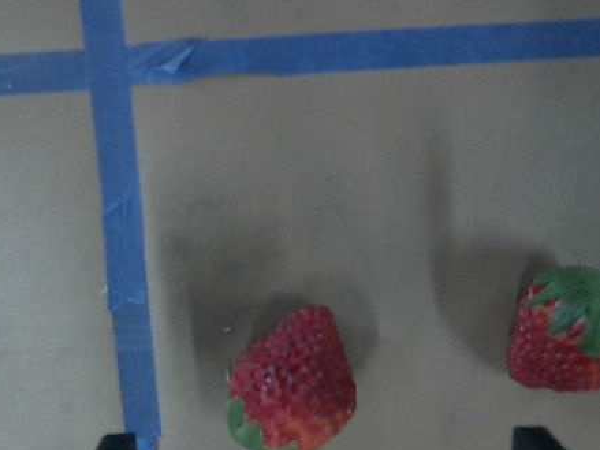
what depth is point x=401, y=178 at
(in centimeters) About 17.3 centimeters.
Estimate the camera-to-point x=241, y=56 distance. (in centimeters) About 16.0 centimeters.
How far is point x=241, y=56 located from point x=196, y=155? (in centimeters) About 2.8 centimeters.
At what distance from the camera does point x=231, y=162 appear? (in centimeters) About 16.5 centimeters.
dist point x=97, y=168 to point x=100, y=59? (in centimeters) About 2.7 centimeters.
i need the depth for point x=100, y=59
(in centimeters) About 15.5 centimeters.
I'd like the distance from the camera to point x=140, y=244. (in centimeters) About 16.6 centimeters.
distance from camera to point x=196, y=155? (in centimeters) About 16.3 centimeters.
